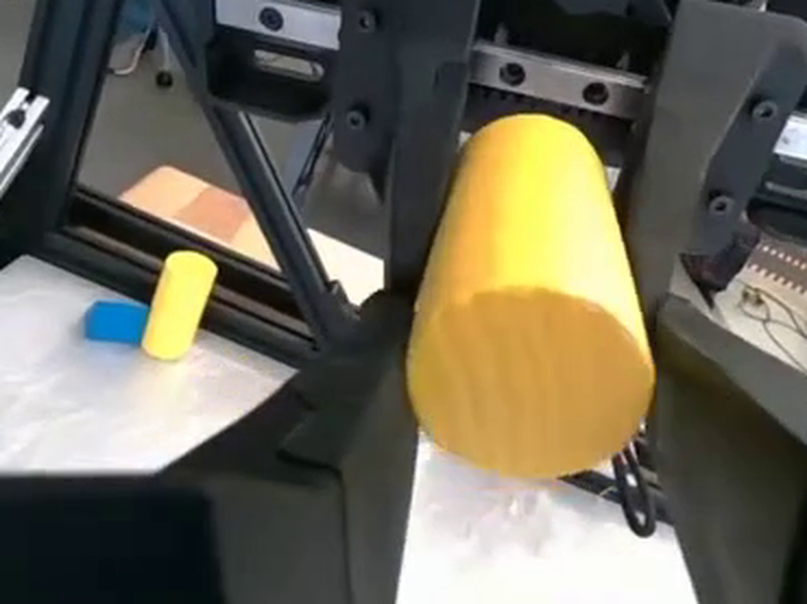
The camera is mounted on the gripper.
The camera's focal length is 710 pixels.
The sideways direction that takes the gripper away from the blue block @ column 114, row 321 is right.
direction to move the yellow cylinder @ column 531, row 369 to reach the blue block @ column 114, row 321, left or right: left
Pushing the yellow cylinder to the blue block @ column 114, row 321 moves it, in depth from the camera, farther
